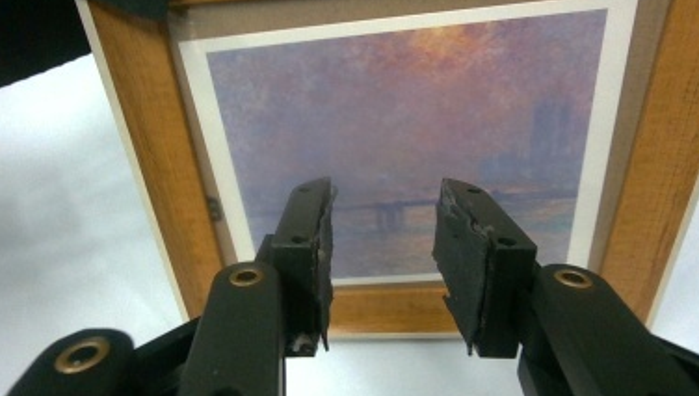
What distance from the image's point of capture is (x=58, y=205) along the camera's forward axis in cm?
31.2

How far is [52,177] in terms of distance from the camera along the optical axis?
33.3cm

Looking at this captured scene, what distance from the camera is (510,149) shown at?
0.523 feet

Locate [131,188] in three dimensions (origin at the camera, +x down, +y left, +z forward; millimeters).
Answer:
(-7, 174, 319)

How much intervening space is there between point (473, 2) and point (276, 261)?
12.2 cm

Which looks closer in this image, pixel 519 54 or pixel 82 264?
pixel 519 54

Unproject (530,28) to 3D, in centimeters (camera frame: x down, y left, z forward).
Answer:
(-5.8, -6.2, 13.8)

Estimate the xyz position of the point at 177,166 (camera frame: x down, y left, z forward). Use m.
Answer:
(-0.014, 0.074, 0.172)

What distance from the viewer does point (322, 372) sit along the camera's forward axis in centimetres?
22.0

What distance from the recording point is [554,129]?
154mm

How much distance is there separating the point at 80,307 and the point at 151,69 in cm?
18.2

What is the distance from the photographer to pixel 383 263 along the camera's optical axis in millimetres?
189

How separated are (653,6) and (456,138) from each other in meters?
0.080

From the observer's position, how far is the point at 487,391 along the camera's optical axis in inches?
8.19

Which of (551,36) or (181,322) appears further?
(181,322)

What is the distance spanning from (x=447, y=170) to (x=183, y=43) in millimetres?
114

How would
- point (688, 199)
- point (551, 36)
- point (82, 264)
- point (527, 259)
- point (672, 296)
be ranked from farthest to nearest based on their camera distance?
point (82, 264) → point (672, 296) → point (688, 199) → point (551, 36) → point (527, 259)

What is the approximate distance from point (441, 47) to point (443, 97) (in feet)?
0.061

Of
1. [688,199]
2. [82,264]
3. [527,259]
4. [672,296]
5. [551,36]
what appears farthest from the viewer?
[82,264]

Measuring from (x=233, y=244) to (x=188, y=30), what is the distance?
0.096 metres

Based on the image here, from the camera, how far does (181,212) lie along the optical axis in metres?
0.182

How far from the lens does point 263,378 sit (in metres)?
0.048
